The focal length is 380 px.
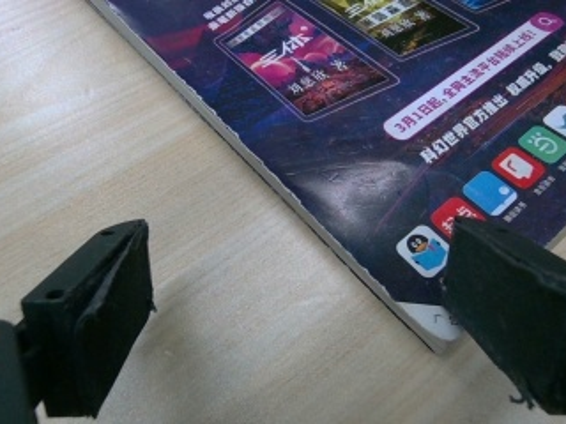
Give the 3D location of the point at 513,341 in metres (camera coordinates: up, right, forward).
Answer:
(-0.024, 0.042, 0.072)

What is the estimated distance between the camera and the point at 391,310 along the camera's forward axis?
10.9 cm

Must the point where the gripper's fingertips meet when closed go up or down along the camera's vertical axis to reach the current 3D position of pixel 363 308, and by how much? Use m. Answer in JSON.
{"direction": "down", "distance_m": 0.021}

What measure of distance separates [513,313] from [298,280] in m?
0.056

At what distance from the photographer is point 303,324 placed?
0.107m

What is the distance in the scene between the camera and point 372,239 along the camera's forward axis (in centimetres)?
11.3

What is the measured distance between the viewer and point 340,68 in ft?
0.484

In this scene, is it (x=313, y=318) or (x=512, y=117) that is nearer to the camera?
(x=313, y=318)

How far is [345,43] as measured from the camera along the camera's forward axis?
155 millimetres

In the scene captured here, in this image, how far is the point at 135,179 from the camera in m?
0.129

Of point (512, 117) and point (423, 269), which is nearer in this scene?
point (423, 269)

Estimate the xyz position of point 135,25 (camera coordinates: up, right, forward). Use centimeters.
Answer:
(7.9, -6.3, 15.8)

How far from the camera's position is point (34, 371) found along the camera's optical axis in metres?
0.059

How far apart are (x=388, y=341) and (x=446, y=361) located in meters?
0.015

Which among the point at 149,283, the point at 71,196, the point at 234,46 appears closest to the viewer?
the point at 149,283

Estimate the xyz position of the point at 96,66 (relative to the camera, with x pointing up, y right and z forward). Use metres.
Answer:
(0.062, -0.079, 0.157)

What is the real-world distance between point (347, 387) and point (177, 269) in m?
0.058

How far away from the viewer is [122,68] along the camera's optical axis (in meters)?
0.156

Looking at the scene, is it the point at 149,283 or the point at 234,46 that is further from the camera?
the point at 234,46

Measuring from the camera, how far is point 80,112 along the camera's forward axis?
5.66 inches

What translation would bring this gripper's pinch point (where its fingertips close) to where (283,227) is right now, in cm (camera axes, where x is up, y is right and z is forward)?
(0.2, -0.5, 0.9)

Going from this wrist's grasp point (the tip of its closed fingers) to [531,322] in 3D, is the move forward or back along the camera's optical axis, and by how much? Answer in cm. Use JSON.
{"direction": "back", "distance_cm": 4.5}

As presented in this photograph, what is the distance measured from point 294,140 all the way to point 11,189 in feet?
0.322

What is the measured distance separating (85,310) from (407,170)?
10.0cm

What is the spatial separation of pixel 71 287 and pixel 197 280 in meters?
0.051

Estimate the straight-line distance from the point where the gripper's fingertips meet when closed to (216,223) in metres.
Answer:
0.028

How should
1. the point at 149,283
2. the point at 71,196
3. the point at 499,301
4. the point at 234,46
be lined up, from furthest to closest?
the point at 234,46 → the point at 71,196 → the point at 149,283 → the point at 499,301
